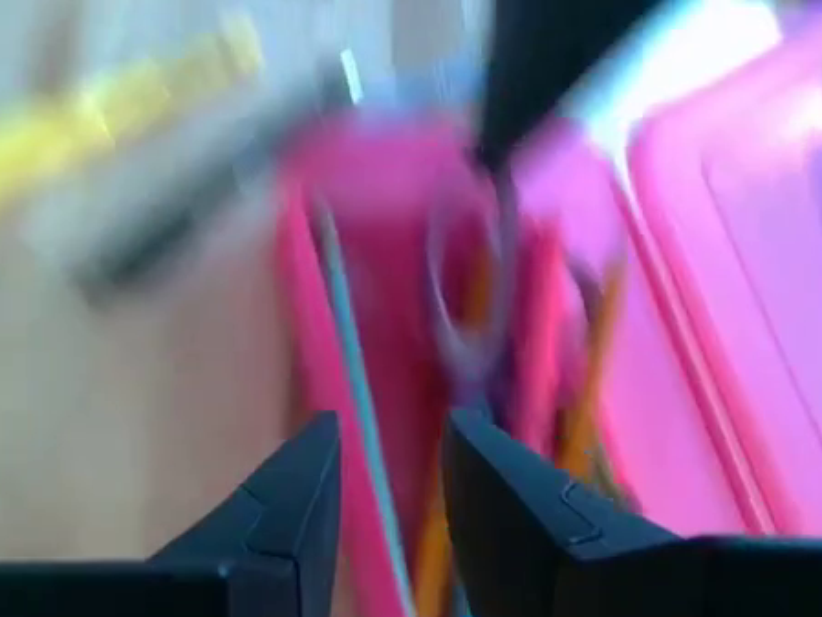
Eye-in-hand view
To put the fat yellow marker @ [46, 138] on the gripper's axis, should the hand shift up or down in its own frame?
up
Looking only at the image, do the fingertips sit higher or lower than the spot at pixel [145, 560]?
higher
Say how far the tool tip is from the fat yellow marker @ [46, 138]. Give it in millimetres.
159 mm
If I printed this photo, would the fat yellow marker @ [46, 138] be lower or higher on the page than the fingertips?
higher
